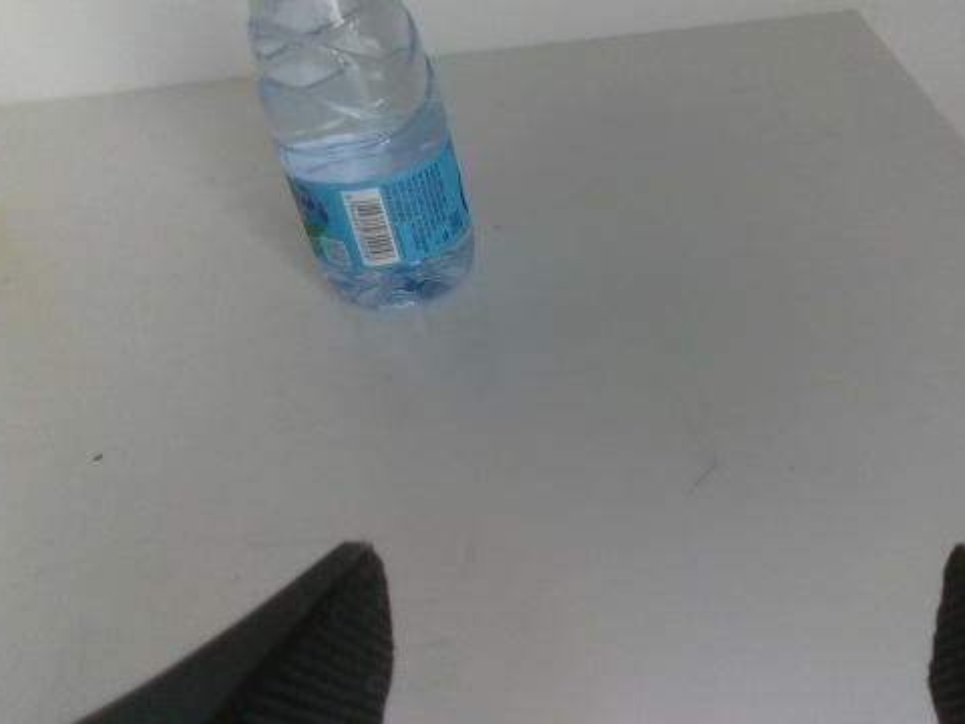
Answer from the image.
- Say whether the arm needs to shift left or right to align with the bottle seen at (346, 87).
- That's left.
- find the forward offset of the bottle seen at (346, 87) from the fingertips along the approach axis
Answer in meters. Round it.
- Roughly 0.24 meters ahead of the tips.
